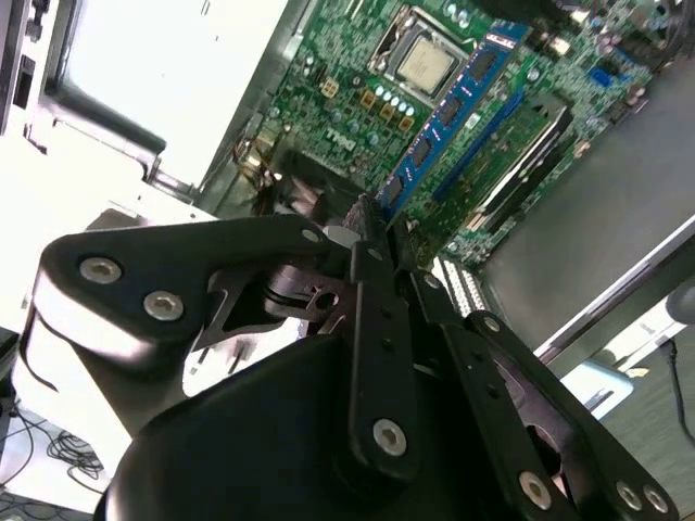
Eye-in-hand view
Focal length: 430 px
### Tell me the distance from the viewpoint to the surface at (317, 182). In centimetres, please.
30.0 centimetres.

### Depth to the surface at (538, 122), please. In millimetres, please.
290 millimetres.

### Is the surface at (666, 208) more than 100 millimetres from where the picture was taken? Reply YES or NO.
YES.

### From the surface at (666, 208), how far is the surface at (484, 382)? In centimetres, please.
26.2 centimetres.

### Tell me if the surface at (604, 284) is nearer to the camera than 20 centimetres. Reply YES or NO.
NO.

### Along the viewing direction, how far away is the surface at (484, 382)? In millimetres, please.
86 millimetres.

